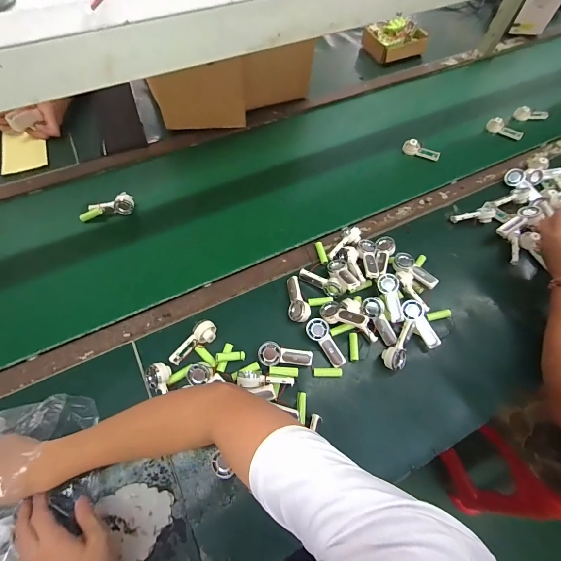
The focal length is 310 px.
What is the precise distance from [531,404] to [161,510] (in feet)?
2.240

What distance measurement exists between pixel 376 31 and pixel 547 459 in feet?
3.941

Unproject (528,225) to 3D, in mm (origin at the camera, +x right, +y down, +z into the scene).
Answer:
(544, -121, 674)

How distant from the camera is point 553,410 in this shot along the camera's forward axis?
1.782 feet

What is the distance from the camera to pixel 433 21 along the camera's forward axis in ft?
4.039

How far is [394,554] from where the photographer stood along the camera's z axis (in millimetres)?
203

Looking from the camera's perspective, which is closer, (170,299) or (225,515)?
(225,515)

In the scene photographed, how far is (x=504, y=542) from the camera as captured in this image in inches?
42.11

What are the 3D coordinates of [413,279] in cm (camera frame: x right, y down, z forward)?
(25.9, -0.1, 60.1)

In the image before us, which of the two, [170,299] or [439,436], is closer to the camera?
[439,436]

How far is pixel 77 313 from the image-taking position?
2.102 ft

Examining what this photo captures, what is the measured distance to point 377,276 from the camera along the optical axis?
0.590 meters

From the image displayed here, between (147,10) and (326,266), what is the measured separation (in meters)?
0.476

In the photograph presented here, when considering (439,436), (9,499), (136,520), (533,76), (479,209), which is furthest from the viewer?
(533,76)

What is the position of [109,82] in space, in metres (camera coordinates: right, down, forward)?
(-0.144, -0.168, 0.260)

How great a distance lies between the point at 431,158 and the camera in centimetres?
80.3

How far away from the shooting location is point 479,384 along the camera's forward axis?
52.5cm

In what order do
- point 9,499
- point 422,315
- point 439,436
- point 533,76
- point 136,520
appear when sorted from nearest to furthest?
point 9,499, point 136,520, point 439,436, point 422,315, point 533,76

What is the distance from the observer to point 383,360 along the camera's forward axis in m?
0.543

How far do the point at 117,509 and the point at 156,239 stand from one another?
1.595 ft

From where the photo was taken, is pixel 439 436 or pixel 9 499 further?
pixel 439 436

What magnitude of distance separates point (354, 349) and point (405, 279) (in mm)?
176

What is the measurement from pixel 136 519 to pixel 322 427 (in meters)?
0.299
